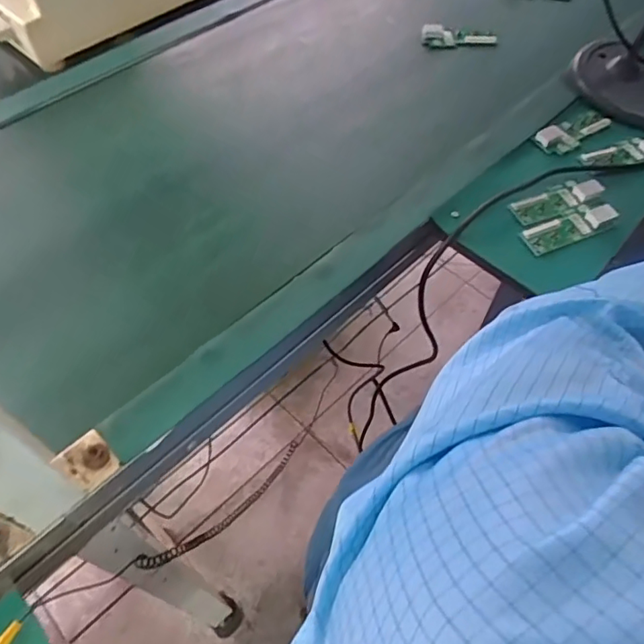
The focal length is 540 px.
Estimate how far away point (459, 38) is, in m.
0.715
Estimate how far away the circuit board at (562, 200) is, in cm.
55.3
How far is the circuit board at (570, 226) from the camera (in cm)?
53.3
